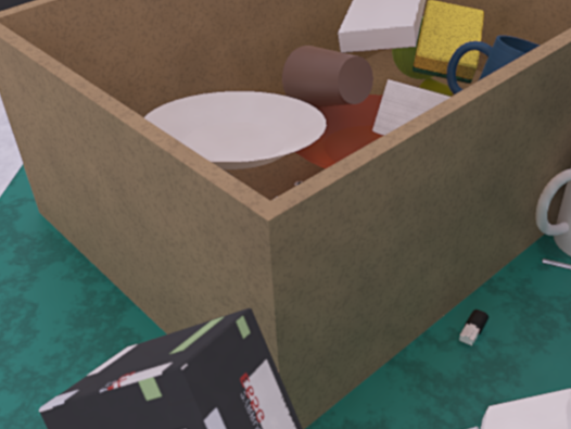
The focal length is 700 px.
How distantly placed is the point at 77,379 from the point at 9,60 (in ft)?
0.918

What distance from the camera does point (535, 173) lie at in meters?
0.621

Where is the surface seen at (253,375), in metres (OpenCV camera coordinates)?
(-0.014, 0.068, 0.297)

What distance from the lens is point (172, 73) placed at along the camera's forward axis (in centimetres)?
79.0

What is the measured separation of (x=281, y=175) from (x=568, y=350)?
0.357 metres

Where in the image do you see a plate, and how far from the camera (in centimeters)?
(240,126), 71.9 centimeters

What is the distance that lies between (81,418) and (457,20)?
2.231 ft

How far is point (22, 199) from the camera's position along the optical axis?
2.584 ft

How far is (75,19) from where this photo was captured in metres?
0.682

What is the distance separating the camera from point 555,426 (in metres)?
0.268

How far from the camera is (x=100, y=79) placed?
731mm

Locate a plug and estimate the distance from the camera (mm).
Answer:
[473, 326], 600 mm

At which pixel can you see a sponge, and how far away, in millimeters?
(445,38), 795 millimeters

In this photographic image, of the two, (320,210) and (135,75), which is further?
(135,75)

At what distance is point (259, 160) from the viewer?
60.7cm

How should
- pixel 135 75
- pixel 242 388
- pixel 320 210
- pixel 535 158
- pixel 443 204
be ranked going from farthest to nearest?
1. pixel 135 75
2. pixel 535 158
3. pixel 443 204
4. pixel 320 210
5. pixel 242 388

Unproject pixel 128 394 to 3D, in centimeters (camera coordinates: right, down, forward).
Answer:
(-6.0, 6.9, 26.6)

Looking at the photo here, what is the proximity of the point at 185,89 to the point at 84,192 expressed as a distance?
0.787ft

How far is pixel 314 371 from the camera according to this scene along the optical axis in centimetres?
50.9

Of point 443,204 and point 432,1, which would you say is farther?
point 432,1
